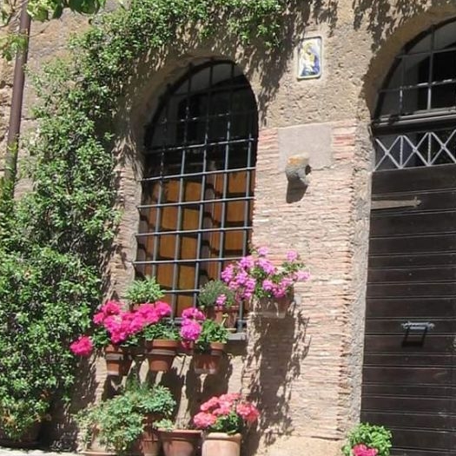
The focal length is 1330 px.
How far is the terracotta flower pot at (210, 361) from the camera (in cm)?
979.7
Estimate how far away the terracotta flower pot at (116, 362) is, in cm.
1031.2
